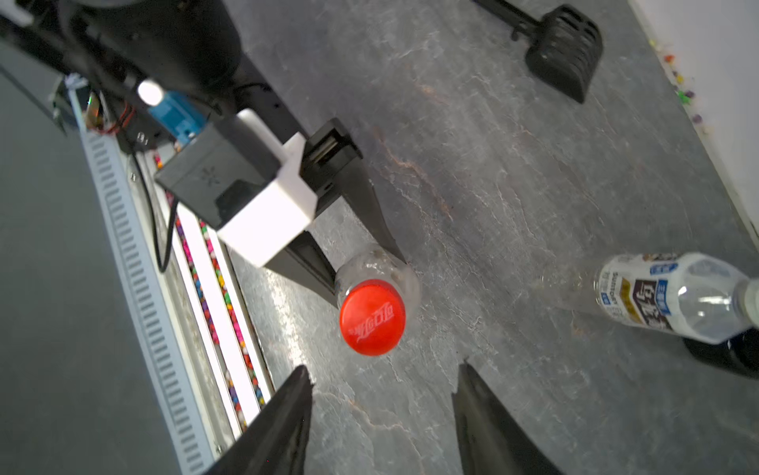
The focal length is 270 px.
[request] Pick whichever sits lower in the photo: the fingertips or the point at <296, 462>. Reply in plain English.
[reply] The point at <296, 462> is lower in the photo.
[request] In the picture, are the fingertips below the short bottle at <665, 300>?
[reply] Yes.
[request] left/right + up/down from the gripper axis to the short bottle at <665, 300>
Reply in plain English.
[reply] The gripper should go 21.8 cm right and 4.9 cm down.
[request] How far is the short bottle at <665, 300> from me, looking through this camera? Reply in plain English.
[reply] Around 20.6 cm.
